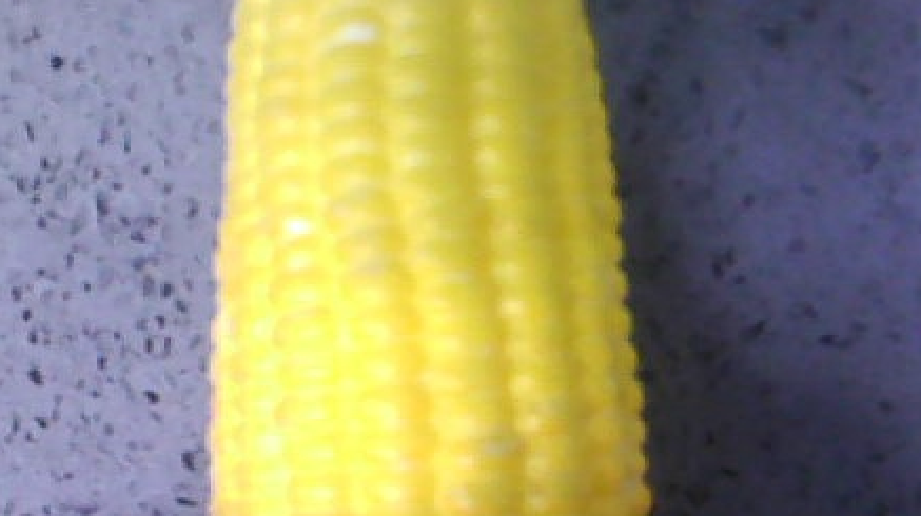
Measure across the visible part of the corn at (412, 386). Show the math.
Physical span ≈ 4.4 cm
Endpoints: (213, 394), (636, 378)
Span in pixels = √((636 − 213)² + (394 − 378)²) = 423 px
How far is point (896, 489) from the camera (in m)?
0.14
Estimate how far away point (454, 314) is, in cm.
9.5
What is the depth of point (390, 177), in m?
0.10
